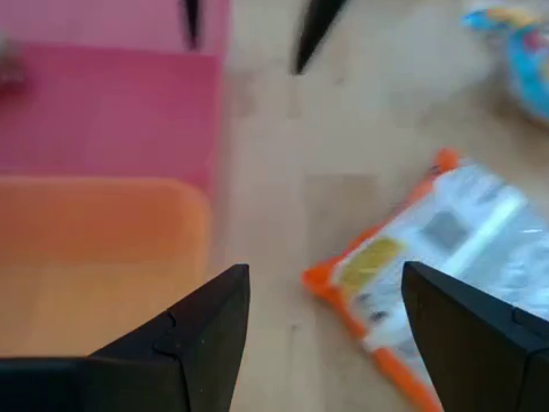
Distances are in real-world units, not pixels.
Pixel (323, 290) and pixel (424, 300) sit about 9.6 centimeters from each other.
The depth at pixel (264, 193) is 23.4 centimeters.
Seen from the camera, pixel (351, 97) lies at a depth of 28.8 centimeters.
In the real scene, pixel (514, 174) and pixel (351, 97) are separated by 13.0 centimeters, point to point.
